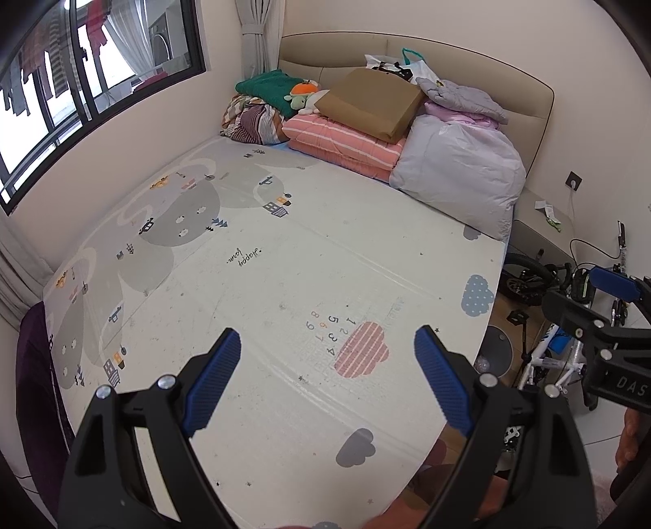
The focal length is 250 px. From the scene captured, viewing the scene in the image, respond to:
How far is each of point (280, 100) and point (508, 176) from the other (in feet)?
3.791

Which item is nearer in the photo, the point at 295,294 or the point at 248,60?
the point at 295,294

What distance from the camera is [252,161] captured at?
114.4cm

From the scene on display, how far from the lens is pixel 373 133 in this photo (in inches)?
34.25

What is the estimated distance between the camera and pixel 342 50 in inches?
42.02

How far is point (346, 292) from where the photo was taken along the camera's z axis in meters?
0.688

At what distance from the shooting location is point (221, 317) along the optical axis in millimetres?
641

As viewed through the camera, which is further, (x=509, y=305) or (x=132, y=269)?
(x=509, y=305)

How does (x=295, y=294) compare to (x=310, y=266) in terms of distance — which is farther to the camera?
(x=310, y=266)

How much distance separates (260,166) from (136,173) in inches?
32.49

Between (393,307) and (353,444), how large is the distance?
0.372 m

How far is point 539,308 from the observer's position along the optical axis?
1.100 m

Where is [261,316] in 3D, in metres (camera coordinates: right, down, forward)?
(-0.175, 0.143, 0.646)

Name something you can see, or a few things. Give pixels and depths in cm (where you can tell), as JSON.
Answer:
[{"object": "plush toy", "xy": [303, 95], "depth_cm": 108.7}, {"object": "small green wrapper", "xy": [553, 224]}, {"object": "window", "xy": [81, 81]}, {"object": "beige bedside cabinet", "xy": [529, 232], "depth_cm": 88.8}, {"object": "brown box", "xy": [372, 101], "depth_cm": 84.8}, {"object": "bagged duvet", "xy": [459, 171], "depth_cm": 73.0}]

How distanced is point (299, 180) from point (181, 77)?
1131 mm

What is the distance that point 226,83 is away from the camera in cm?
122.6

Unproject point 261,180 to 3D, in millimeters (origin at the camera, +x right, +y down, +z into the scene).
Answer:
(-289, -367, 1027)

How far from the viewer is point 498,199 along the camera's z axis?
703mm
